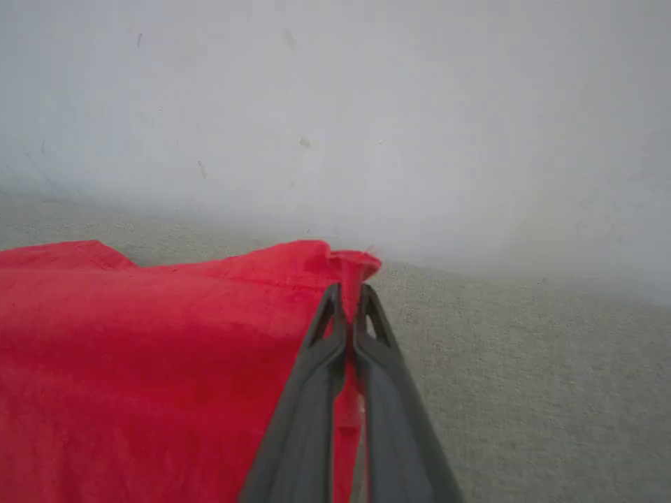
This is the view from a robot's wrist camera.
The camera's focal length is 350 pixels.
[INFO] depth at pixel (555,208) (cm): 30.9
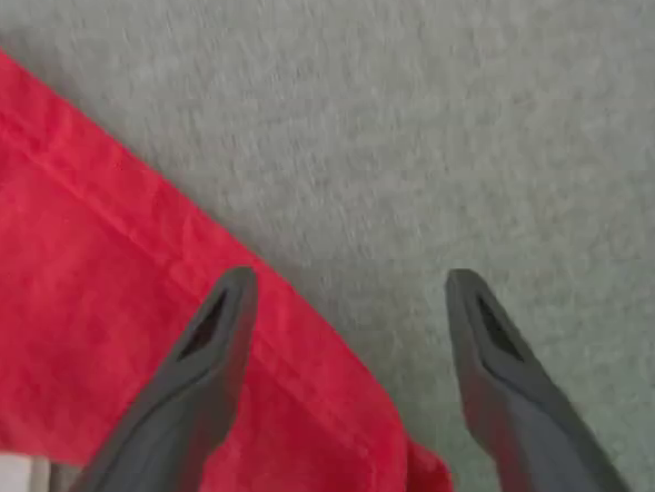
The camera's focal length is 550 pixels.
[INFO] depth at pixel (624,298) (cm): 12.8
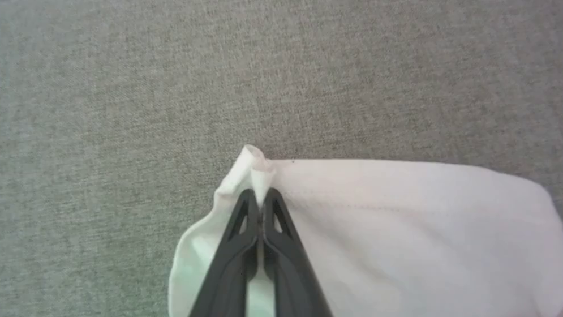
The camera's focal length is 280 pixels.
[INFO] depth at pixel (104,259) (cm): 11.3
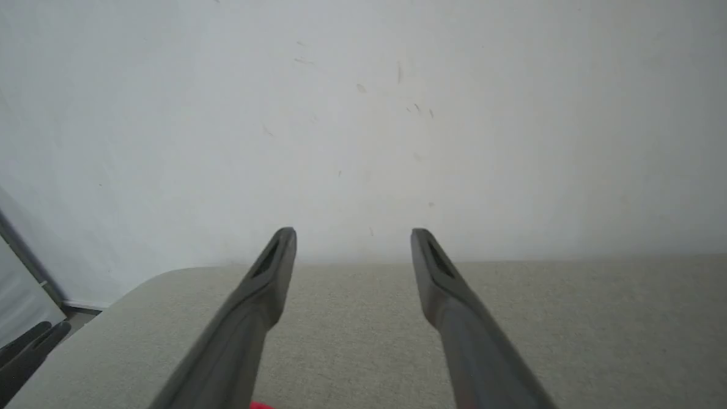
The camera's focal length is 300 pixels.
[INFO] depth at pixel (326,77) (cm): 48.1
